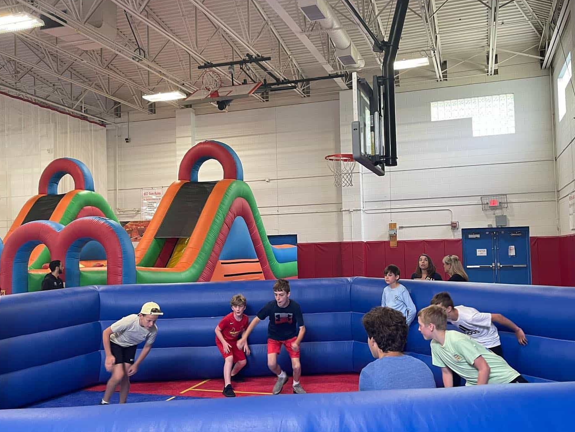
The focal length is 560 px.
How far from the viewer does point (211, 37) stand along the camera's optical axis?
12.9 m

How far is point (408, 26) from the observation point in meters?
13.3

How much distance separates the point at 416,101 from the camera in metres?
15.7

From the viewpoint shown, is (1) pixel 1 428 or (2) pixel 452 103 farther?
(2) pixel 452 103

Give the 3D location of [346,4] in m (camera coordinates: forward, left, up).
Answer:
(9.86, -1.05, 3.76)

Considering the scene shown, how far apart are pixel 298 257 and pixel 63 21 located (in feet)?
29.5

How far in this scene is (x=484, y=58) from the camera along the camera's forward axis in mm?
15069

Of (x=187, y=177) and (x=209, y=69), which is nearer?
(x=187, y=177)

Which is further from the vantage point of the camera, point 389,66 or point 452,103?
point 452,103

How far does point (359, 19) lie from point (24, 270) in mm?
7211

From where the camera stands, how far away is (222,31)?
13.5 m

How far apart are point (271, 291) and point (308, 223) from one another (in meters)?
10.7

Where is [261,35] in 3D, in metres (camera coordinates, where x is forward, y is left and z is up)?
(13.81, 0.64, 4.48)

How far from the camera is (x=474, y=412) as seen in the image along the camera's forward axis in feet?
5.98

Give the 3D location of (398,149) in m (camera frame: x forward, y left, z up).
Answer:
(15.67, -3.12, 1.88)

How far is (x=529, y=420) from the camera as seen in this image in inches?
71.7

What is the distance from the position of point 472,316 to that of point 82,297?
391cm

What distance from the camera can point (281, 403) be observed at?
1.87m

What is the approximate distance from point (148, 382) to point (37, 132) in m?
12.2

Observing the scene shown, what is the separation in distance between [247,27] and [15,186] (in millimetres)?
7738

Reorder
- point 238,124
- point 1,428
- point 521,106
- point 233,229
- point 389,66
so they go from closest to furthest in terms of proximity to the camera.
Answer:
point 1,428 → point 389,66 → point 233,229 → point 521,106 → point 238,124

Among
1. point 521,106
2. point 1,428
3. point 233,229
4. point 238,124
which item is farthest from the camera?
point 238,124

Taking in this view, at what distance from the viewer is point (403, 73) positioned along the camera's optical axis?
15751 mm
